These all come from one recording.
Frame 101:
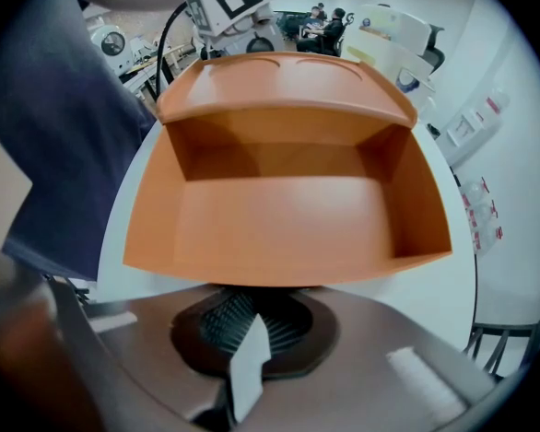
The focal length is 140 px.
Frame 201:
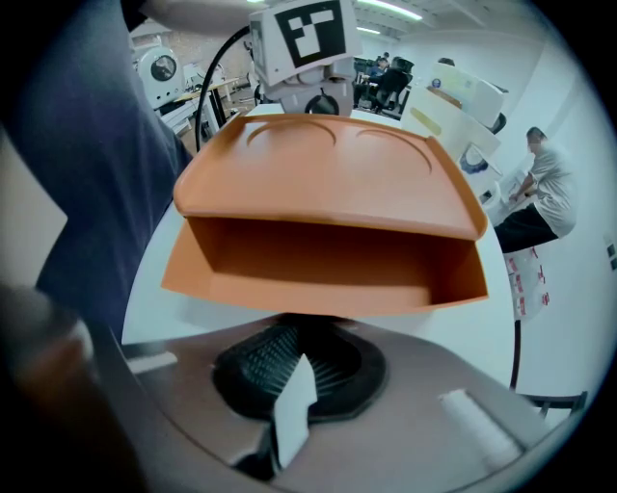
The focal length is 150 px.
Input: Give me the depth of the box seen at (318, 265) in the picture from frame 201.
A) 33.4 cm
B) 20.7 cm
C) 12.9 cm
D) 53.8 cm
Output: C
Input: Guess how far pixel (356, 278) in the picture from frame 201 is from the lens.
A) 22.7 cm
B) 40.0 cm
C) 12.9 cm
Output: C
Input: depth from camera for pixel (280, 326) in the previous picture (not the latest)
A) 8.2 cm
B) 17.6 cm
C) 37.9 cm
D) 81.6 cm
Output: A
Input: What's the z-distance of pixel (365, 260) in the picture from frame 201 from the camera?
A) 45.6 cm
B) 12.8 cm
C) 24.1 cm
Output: B
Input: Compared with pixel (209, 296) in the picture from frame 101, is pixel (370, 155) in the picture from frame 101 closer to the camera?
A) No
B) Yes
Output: A
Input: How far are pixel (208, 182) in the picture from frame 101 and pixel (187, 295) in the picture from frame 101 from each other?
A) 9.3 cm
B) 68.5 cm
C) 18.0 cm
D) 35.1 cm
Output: A
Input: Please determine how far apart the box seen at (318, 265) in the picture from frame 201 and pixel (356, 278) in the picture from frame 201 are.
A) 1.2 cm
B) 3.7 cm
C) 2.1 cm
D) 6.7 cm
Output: B
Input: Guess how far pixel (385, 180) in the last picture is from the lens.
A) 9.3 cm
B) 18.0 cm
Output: A
